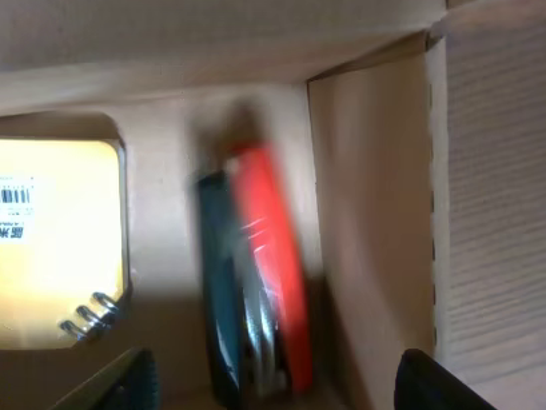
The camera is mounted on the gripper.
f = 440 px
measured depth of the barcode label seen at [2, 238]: 6 in
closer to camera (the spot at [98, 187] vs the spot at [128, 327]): the spot at [98, 187]
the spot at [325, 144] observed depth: 6 in
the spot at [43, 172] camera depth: 6 in
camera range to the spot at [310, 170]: 7 in
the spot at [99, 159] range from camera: 6 in
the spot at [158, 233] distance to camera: 7 in
